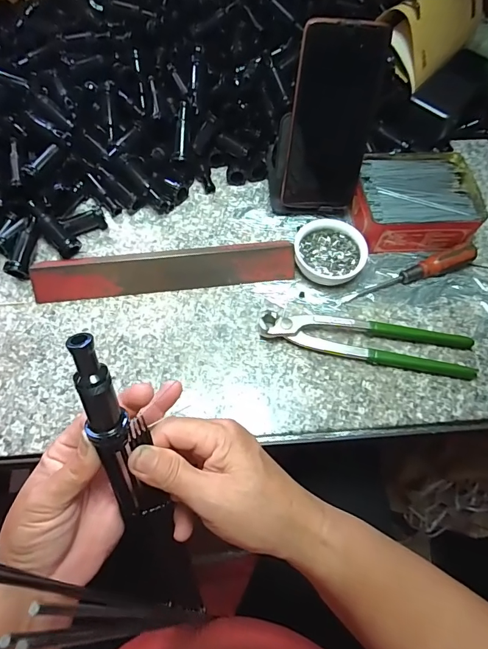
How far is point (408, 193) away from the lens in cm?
44.2

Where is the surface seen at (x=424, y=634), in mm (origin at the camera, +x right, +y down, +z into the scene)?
(106, 182, 251)

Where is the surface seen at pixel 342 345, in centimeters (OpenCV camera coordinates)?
(9.4, 2.0, 39.7)

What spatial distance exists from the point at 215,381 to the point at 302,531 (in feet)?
0.529

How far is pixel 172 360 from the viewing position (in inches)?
15.12

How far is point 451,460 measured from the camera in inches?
32.93

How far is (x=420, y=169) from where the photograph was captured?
457 mm

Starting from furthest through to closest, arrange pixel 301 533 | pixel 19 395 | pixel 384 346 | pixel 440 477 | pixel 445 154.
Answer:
pixel 440 477 → pixel 445 154 → pixel 384 346 → pixel 19 395 → pixel 301 533

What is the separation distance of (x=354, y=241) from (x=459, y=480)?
648mm

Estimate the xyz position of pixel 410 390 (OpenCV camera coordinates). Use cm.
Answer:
(15.3, 6.0, 38.4)

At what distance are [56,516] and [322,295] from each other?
29.9cm

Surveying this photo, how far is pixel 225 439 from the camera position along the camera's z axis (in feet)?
0.847

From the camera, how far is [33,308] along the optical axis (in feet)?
1.320

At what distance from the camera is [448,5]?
1.686ft

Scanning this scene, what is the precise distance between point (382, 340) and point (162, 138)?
33.0 centimetres

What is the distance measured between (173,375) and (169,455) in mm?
130

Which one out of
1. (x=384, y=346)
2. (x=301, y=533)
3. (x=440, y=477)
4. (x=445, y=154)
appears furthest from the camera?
(x=440, y=477)

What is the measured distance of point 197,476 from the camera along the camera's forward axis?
24.6 cm

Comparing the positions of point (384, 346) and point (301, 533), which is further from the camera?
point (384, 346)

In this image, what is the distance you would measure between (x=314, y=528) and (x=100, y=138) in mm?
463

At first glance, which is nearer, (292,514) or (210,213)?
(292,514)

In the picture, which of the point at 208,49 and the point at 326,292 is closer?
the point at 326,292

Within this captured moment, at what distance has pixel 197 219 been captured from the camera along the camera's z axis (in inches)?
18.12
